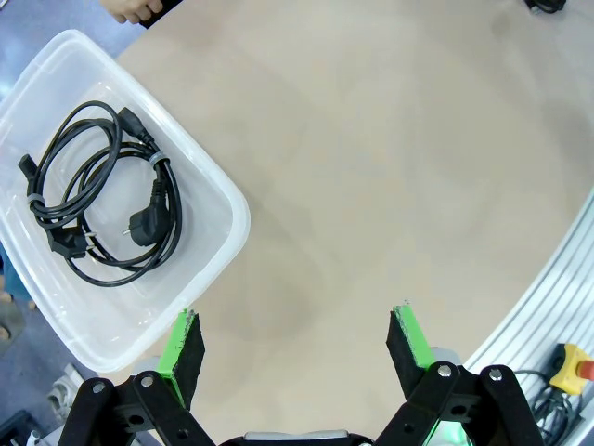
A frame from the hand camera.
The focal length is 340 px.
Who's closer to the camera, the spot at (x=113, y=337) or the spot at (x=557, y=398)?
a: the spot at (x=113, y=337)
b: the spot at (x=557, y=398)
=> a
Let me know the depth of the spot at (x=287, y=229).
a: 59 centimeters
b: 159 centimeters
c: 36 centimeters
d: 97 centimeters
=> c
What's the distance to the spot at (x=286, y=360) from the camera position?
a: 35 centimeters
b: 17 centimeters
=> a
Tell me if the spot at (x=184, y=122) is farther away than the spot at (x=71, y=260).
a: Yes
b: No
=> a
